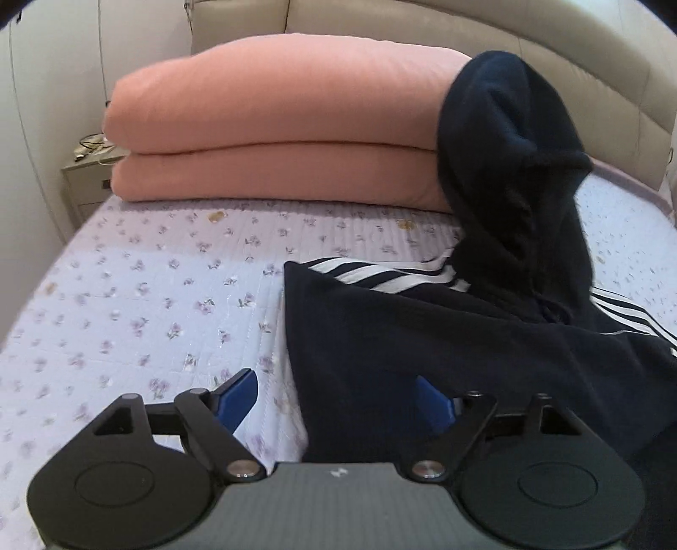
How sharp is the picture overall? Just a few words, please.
Slightly soft and grainy
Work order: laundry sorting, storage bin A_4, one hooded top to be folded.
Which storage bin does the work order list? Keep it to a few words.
Storage bin A_4
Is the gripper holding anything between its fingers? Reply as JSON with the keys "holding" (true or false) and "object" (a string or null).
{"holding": false, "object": null}
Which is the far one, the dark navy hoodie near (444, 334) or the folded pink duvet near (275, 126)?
The folded pink duvet.
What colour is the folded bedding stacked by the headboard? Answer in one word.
Pink
